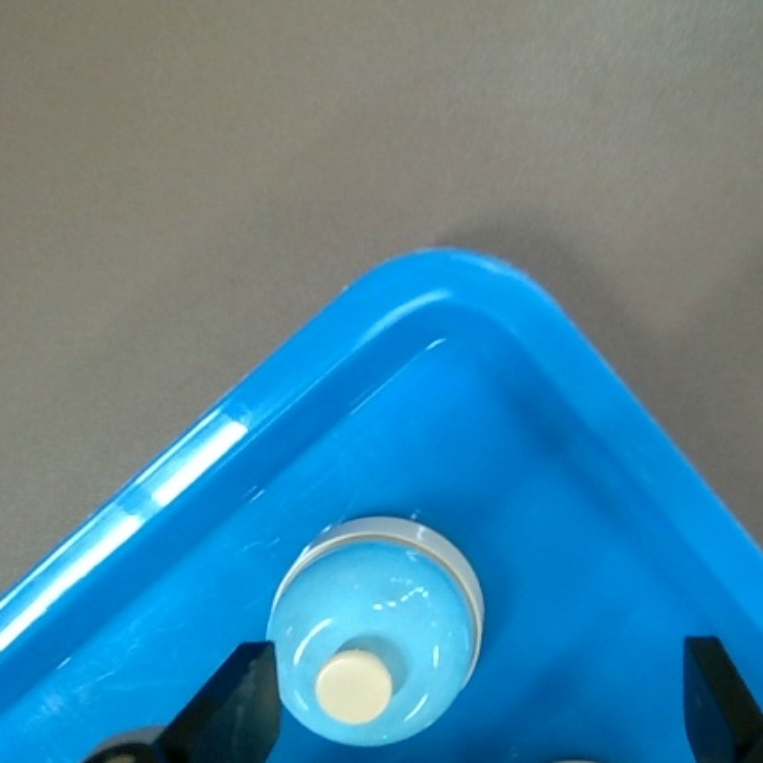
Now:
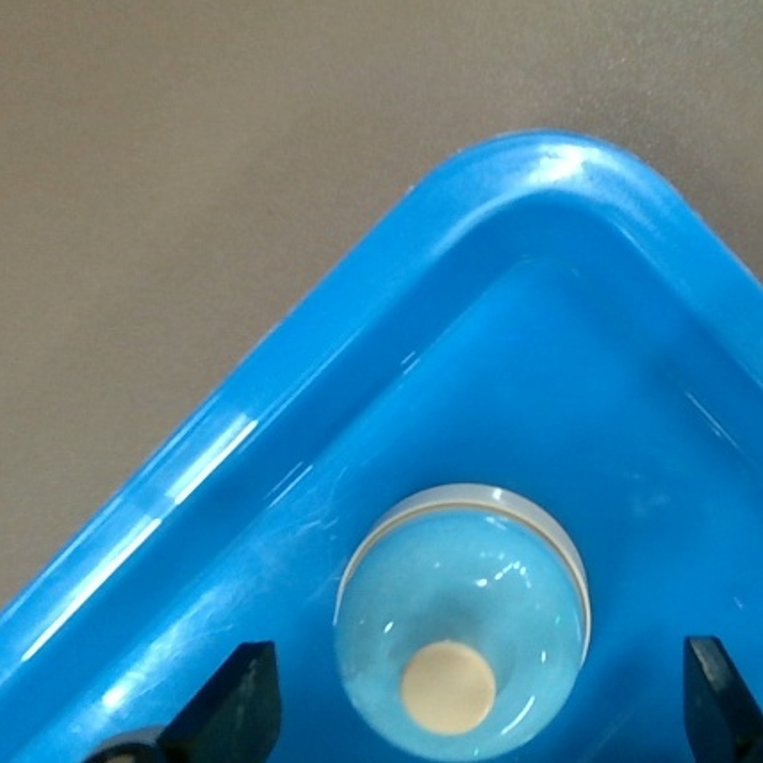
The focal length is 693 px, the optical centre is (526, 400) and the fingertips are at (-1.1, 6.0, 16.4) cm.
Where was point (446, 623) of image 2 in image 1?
[358, 634]
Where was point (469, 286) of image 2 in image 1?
[400, 357]
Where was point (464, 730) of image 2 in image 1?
[366, 720]
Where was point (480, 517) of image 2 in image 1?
[394, 549]
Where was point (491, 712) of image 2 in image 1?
[388, 706]
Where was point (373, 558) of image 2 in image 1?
[304, 576]
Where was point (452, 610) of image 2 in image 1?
[364, 624]
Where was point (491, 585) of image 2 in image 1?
[397, 606]
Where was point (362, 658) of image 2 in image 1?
[289, 659]
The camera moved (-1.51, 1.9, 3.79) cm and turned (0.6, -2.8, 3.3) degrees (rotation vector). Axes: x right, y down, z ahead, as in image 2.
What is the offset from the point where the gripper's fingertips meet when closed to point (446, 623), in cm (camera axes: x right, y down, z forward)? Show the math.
Same point in image 1: (358, 634)
Lens distortion: small
With the camera's turn undone = (358, 634) rotated by (-0.6, 2.8, -3.3) degrees = (407, 648)
Parallax in x = 407 − 446 = -39 px
Pixels from centre = 407 − 526 = -119 px
Depth = (focal length × move right − pixels from centre × move ahead) ÷ parallax = (693 × (-1.51) − (-119) × 3.79) ÷ (-39) = (-1046.43 − (-451.01)) ÷ (-39) = -595.42 ÷ (-39) = 15.3 cm
Right of the camera = (x − centre x) × depth ÷ focal length = (446 − 526) × 15.3 ÷ 693 = -1.8 cm
Down from the camera = (y − centre y) × depth ÷ focal length = (623 − 400) × 15.3 ÷ 693 = 4.9 cm
Offset = (right, down, depth) − fingertips = (-1.8, 4.9, 15.3) − (-1.1, 6.0, 16.4) = (-0.7, -1.1, -1.1) cm
Would closing now pinch that exact spot? maybe
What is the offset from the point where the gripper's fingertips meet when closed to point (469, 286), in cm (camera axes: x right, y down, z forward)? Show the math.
Same point in image 1: (400, 357)
Lens distortion: small
With the camera's turn undone = (400, 357) rotated by (-0.6, 2.8, -3.3) degrees = (433, 371)
Parallax in y = 371 − 286 = 85 px
Pixels from centre = 371 − 400 = -29 px
Depth = (focal length × move down − pixels from centre × move ahead) ÷ parallax = (693 × 1.9 − (-29) × 3.79) ÷ 85 = (1316.7 − (-109.91)) ÷ 85 = 1426.61 ÷ 85 = 16.8 cm
Right of the camera = (x − centre x) × depth ÷ focal length = (469 − 526) × 16.8 ÷ 693 = -1.4 cm
Down from the camera = (y − centre y) × depth ÷ focal length = (286 − 400) × 16.8 ÷ 693 = -2.8 cm
Offset = (right, down, depth) − fingertips = (-1.4, -2.8, 16.8) − (-1.1, 6.0, 16.4) = (-0.3, -8.8, 0.4) cm
Would closing now pinch that exact spot? no
